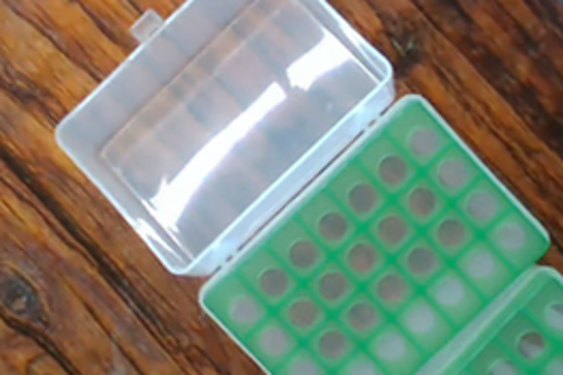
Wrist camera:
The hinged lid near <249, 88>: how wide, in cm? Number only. 12.7
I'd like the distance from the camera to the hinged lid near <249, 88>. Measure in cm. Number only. 50.4
